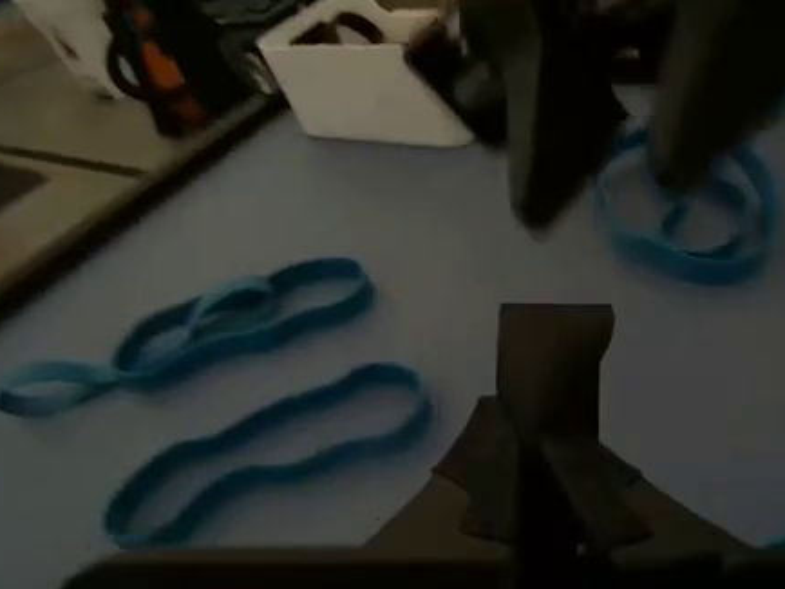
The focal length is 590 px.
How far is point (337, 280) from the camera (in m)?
0.363
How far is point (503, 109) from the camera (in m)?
0.214
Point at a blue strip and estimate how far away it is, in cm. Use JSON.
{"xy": [252, 477], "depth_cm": 26.3}
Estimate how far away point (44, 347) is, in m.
0.373
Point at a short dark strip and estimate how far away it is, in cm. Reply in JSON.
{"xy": [42, 156], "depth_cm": 279.9}
